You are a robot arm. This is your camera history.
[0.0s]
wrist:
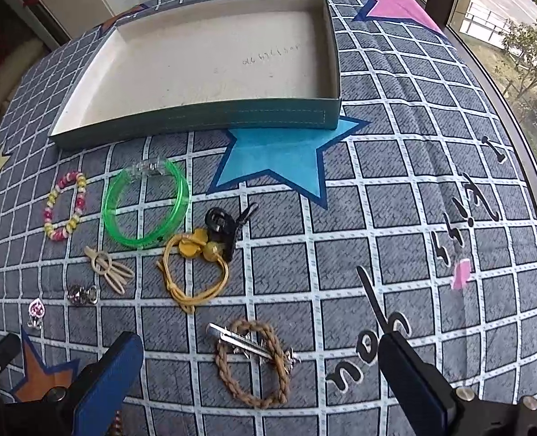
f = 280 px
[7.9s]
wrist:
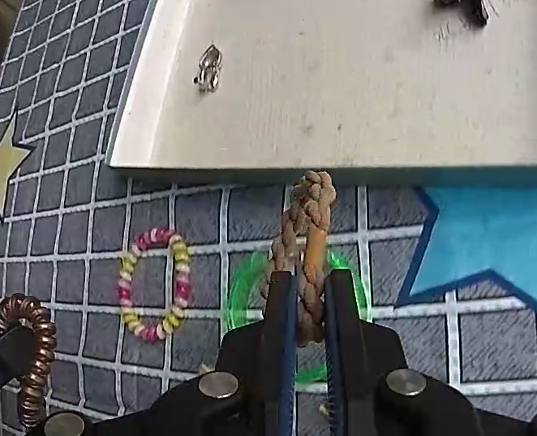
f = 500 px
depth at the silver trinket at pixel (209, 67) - 0.329 m
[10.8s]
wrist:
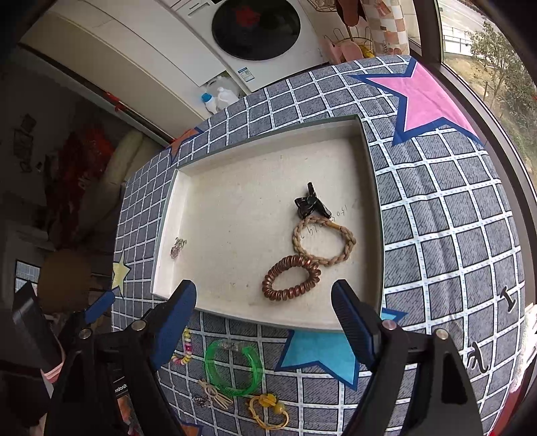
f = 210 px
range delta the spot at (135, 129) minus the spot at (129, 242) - 0.650 m
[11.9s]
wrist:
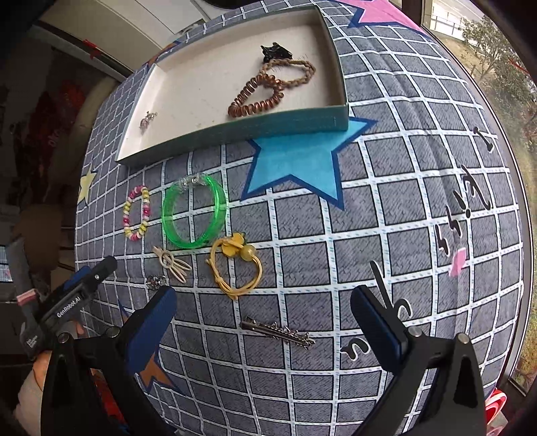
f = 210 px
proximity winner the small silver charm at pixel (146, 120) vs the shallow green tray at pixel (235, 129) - The shallow green tray
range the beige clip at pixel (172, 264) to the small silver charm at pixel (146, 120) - 0.223 m
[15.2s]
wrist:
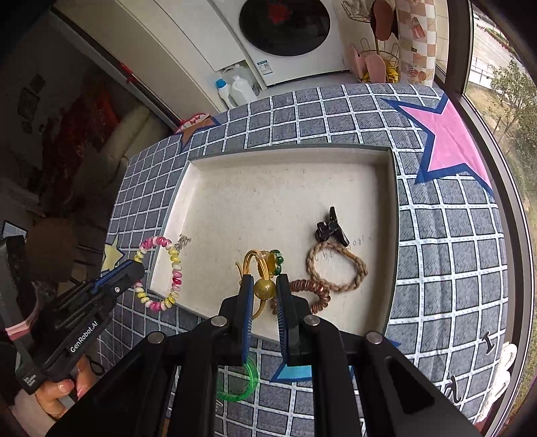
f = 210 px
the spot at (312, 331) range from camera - 0.068 m
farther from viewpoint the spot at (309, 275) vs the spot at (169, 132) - The spot at (169, 132)
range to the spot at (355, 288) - 0.179 m
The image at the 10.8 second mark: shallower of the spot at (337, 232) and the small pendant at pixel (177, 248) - The spot at (337, 232)
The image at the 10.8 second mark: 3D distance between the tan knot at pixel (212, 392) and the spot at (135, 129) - 1.458 m
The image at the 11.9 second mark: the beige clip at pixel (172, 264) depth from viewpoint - 0.202 m
